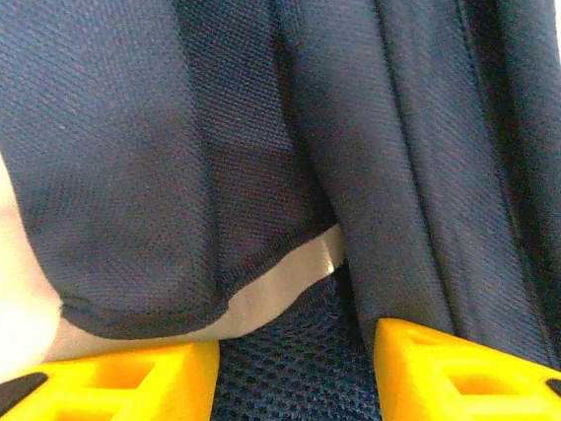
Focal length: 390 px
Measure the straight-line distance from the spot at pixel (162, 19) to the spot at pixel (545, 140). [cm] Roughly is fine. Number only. 8
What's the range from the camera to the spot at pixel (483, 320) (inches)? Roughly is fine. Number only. 3
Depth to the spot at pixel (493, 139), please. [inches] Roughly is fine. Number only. 3
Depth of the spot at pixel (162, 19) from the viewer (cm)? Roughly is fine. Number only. 7
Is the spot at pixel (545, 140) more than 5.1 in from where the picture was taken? no
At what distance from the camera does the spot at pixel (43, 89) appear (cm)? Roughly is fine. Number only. 6
